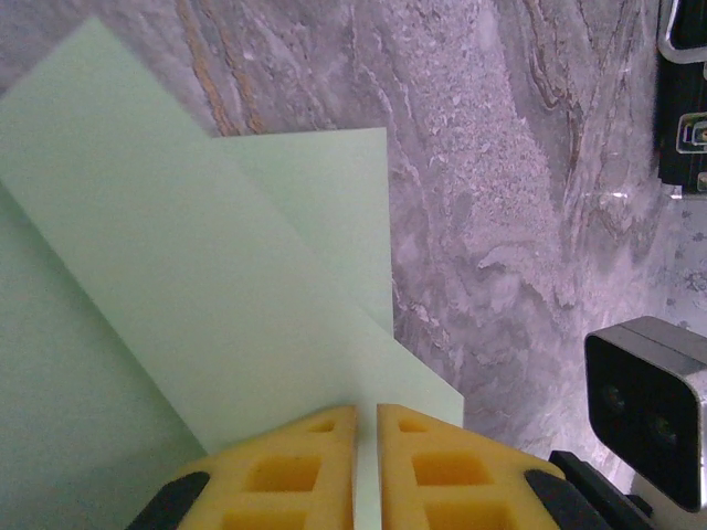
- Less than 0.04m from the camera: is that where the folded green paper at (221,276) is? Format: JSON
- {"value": false}
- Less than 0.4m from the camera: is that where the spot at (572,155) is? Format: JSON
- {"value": true}
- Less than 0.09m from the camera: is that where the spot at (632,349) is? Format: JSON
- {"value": false}
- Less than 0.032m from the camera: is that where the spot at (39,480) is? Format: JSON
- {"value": false}
